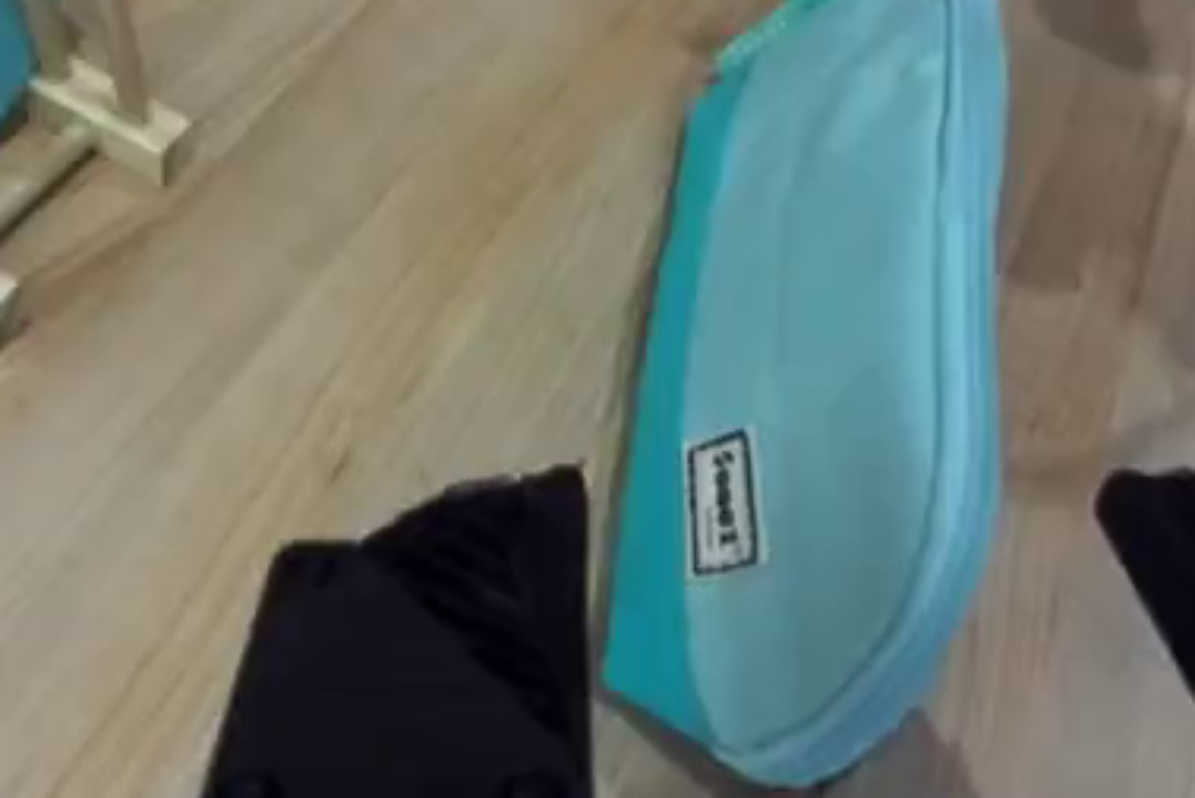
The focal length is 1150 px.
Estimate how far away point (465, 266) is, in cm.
33.4
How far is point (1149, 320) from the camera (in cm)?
38.4
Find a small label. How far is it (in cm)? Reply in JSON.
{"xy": [726, 537], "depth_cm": 25.4}
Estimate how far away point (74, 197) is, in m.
0.317
